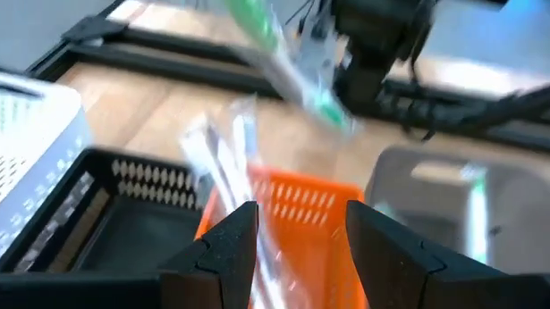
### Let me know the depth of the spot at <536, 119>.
Approximately 363 millimeters.

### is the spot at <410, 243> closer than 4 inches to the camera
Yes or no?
Yes.

